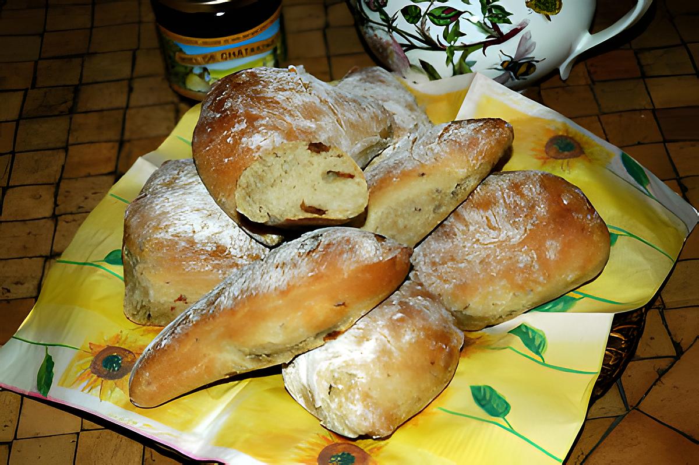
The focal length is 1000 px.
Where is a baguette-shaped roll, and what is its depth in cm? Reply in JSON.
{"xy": [272, 311], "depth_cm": 49.8}
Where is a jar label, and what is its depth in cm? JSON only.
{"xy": [219, 55], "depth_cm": 66.5}
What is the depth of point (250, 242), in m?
0.565
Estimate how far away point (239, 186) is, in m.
0.532
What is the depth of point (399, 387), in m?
0.510
